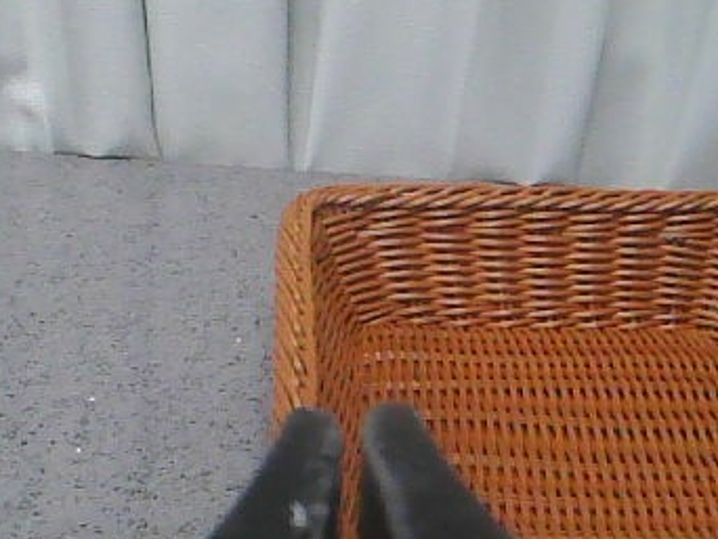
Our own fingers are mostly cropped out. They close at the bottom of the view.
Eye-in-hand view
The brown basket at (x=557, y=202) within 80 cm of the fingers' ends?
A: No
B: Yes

B

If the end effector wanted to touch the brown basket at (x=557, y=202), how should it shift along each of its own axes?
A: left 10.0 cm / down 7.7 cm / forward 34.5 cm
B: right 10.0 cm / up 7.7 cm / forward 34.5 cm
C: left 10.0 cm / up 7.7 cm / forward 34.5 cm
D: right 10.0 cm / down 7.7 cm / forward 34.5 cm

D

